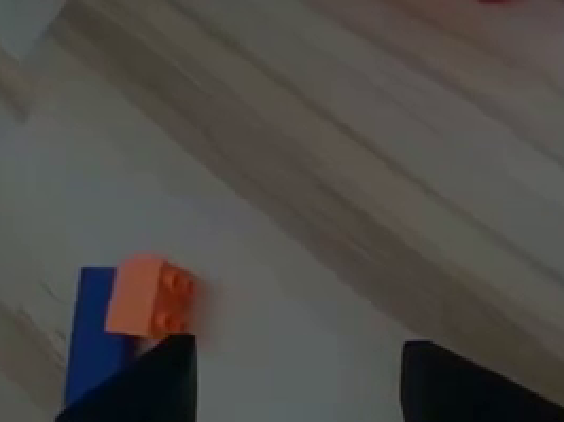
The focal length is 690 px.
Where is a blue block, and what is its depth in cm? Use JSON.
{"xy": [100, 350], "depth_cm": 29.0}
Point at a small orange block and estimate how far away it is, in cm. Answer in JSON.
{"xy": [153, 287], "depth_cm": 27.2}
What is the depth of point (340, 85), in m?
0.30
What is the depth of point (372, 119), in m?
0.29
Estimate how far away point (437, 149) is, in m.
0.28
